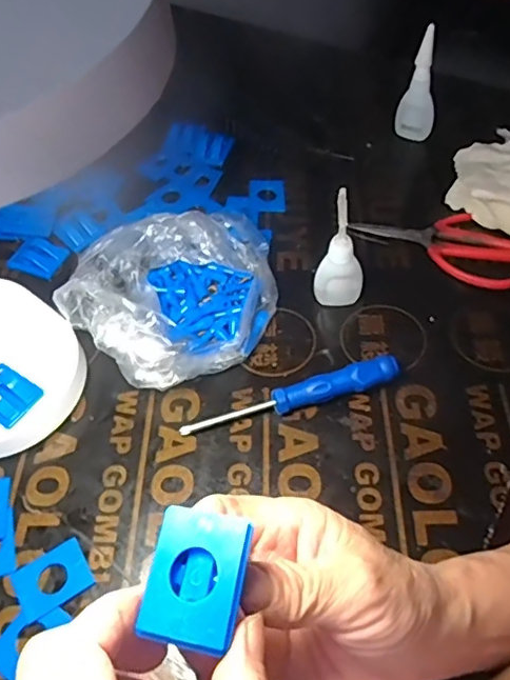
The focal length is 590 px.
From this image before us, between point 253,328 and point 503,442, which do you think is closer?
point 503,442

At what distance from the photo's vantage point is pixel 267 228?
51.0cm

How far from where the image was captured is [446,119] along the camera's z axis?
0.569m

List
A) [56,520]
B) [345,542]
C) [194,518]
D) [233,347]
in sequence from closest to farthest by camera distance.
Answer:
[194,518], [345,542], [56,520], [233,347]

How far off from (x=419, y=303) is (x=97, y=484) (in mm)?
271

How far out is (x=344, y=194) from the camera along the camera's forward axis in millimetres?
381

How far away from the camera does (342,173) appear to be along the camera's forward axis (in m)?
0.548

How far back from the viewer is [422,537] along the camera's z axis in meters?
0.358

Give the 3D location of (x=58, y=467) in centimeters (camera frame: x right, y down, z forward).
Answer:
(-13.1, 8.5, 39.6)

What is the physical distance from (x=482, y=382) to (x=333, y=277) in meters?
0.129

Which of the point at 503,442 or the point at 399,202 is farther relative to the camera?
the point at 399,202

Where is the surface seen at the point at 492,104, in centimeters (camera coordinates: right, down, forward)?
(23.8, -23.6, 57.8)

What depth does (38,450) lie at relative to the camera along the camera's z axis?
40.5 centimetres

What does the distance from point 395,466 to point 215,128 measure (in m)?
0.391

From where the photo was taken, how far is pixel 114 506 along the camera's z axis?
0.379 meters

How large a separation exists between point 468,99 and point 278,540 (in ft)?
1.659

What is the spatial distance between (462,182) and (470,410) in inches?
8.03

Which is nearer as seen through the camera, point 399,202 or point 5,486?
point 5,486

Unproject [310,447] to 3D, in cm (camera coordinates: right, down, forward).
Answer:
(3.7, 7.2, 39.5)

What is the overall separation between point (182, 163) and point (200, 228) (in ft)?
0.467

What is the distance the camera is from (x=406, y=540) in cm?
35.7

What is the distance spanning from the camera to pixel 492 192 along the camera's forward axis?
0.465 metres

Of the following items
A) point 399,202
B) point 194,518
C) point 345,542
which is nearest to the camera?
point 194,518
